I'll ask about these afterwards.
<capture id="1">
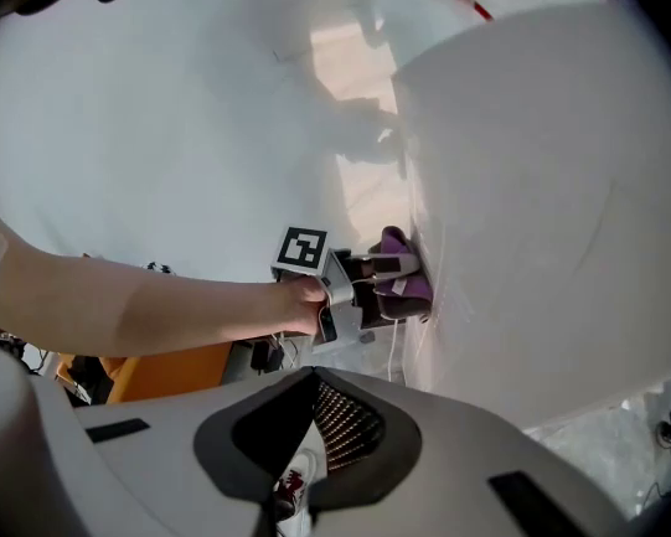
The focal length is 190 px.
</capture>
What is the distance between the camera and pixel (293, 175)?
394 mm
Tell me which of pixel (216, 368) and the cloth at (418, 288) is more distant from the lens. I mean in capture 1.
pixel (216, 368)
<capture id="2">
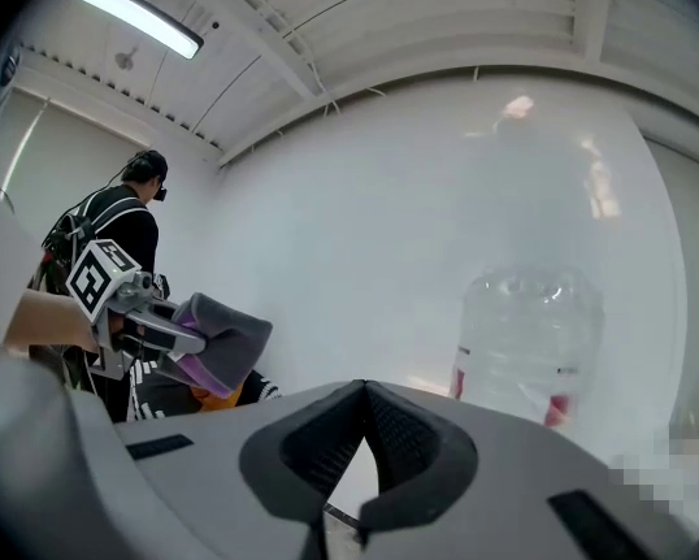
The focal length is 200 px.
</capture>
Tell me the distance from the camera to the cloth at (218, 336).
231 mm
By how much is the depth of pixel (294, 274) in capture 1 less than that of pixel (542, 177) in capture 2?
312 mm
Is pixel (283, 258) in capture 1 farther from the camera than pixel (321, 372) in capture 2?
no
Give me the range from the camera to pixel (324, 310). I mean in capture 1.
227 mm
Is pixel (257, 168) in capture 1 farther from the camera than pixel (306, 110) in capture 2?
no
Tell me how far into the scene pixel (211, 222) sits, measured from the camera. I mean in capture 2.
2134 mm
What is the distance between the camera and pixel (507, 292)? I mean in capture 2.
279 mm
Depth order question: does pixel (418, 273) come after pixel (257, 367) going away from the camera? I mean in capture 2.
no
